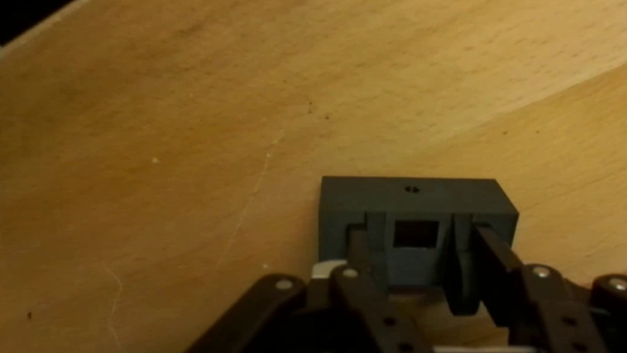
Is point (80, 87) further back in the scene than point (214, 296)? No.
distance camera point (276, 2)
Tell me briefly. Point (276, 2) sits about 17.4 centimeters away.
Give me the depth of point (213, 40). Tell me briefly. The depth is 18.3 centimeters.
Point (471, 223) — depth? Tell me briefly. It's about 16.1 centimeters away.
